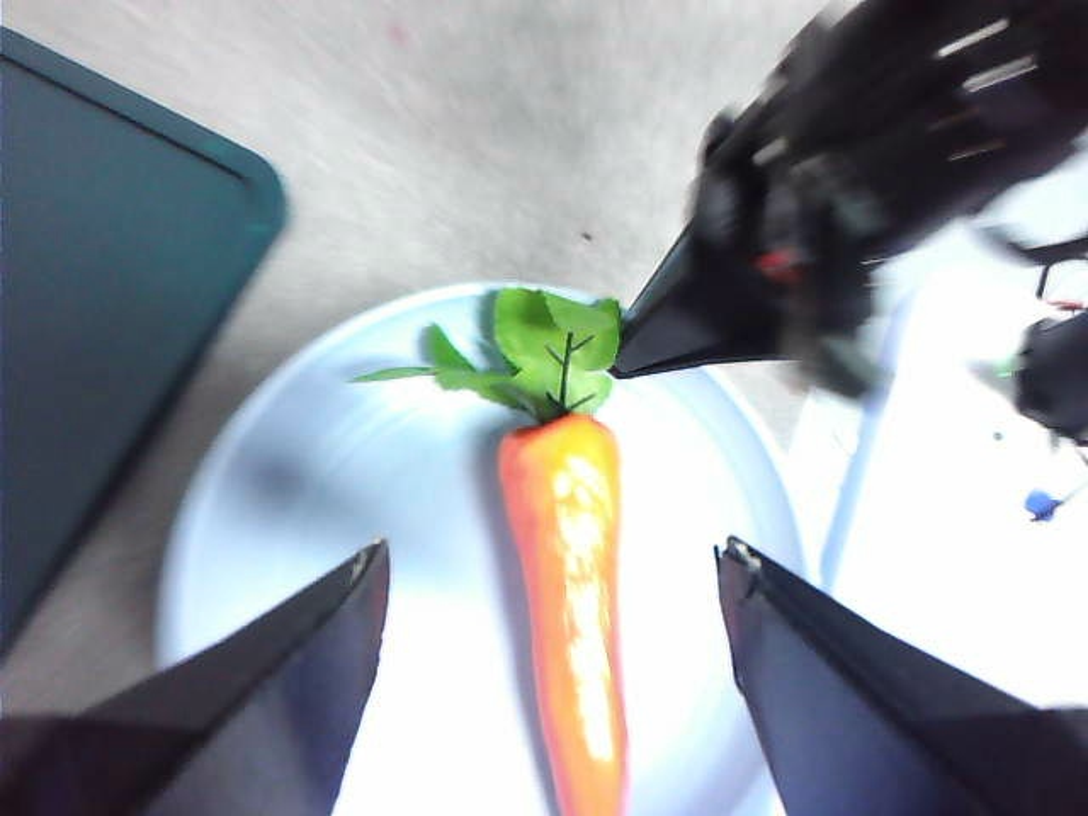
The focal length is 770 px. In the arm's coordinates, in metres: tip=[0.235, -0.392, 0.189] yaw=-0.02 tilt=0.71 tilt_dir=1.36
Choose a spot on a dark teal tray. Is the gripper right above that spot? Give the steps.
Dark teal tray: pixel (102, 289)
Going straight down, the gripper lands at: (487, 630)
Offset right in the image ≈ -0.156 m
Offset up in the image ≈ 0.130 m
Image right, in the arm's axes = (cos(yaw), sin(yaw)) = (cos(-0.02), sin(-0.02)) = (1.000, -0.020)
Image up, in the arm's axes = (-sin(yaw), cos(yaw)) = (0.020, 1.000)
Move = offset right · image right + offset up · image up = -0.156 · (1.000, -0.020) + 0.130 · (0.020, 1.000) = (-0.153, 0.133) m
Target = tip + move = (0.235, -0.392) + (-0.153, 0.133) = (0.082, -0.259) m
Distance to move = √((-0.153)² + 0.133²) = 0.203 m
Lined up (within 0.02 m)? 0.203 ≥ 0.02, so no
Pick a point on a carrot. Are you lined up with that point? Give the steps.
Carrot: pixel (570, 629)
Going straight down, the gripper lands at: (487, 630)
Offset right in the image ≈ 0.026 m
Offset up in the image ≈ -0.002 m
Image right, in the arm's axes = (cos(yaw), sin(yaw)) = (cos(-0.02), sin(-0.02)) = (1.000, -0.020)
Image up, in the arm's axes = (-sin(yaw), cos(yaw)) = (0.020, 1.000)
Move = offset right · image right + offset up · image up = 0.026 · (1.000, -0.020) + (-0.002) · (0.020, 1.000) = (0.026, -0.003) m
Target = tip + move = (0.235, -0.392) + (0.026, -0.003) = (0.261, -0.395) m
Distance to move = √(0.026² + (-0.003)²) = 0.026 m
Lined up (within 0.02 m)? 0.026 ≥ 0.02, so no
